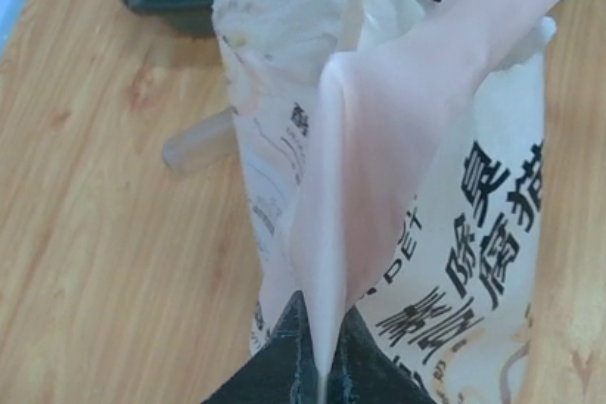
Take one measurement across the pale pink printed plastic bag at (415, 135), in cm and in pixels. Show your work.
True size ≈ 11.2 cm
Endpoints: (231, 97), (540, 161)
Size in pixels = √((540 - 231)² + (161 - 97)²) = 316 px
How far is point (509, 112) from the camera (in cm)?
20.9
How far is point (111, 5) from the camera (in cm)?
54.2
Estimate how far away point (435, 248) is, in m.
0.185
